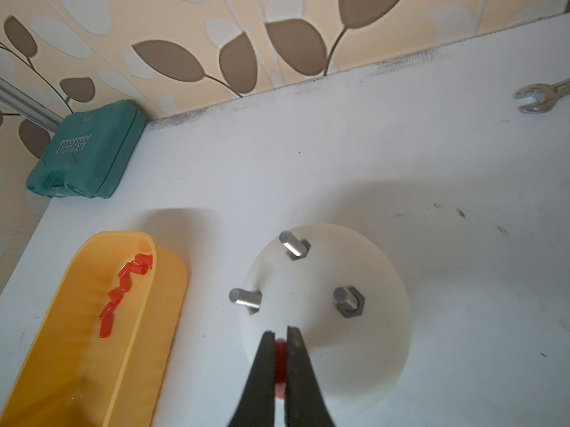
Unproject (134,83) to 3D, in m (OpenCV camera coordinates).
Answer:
(-0.290, -0.234, 0.446)

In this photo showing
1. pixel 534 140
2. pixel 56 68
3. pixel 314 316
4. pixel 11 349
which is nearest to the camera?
pixel 314 316

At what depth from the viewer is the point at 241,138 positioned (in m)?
0.382

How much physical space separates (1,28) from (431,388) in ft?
2.477

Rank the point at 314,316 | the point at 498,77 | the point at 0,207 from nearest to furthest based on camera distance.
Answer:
the point at 314,316 < the point at 498,77 < the point at 0,207

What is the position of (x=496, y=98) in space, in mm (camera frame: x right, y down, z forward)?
(222, -114, 257)

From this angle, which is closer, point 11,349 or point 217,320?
point 217,320

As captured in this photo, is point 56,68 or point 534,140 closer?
point 534,140

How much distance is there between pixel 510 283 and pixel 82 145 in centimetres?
66.4

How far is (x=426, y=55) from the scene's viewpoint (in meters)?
0.312

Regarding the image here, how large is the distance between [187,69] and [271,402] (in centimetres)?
47.3

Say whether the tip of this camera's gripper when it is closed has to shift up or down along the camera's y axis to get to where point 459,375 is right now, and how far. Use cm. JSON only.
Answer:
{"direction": "down", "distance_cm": 6.6}

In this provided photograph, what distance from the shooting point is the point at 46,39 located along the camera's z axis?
1.285 ft

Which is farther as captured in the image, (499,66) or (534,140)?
(499,66)

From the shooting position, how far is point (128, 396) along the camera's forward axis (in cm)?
23.0

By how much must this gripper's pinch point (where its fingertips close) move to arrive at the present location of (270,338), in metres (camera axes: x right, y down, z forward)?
(-0.003, -0.006, -0.008)

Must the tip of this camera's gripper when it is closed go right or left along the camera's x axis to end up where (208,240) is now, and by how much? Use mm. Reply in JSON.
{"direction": "left", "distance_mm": 103}

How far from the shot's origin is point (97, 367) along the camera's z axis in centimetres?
30.9

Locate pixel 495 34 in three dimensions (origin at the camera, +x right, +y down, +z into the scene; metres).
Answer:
(0.247, -0.197, 0.286)

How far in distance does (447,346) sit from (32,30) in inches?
27.46

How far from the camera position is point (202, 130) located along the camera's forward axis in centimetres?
43.1

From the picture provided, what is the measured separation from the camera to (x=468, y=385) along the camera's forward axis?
0.184 meters

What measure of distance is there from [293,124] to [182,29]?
0.214 meters

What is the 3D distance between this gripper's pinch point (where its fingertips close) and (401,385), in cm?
16.0

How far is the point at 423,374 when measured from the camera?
195 millimetres

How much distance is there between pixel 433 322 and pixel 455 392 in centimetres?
4.5

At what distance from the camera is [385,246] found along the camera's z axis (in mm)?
242
